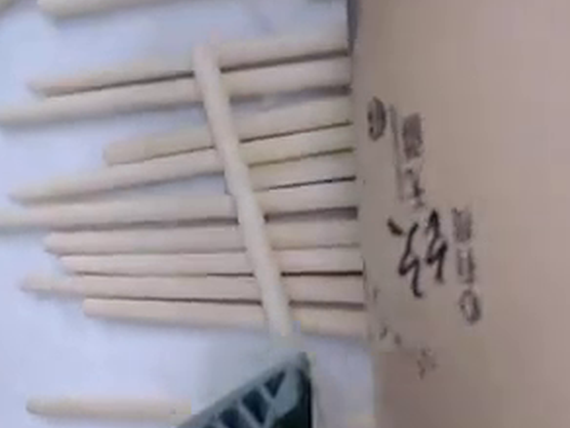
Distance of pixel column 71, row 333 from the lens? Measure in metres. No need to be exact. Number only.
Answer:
0.24
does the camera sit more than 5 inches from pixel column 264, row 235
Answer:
yes
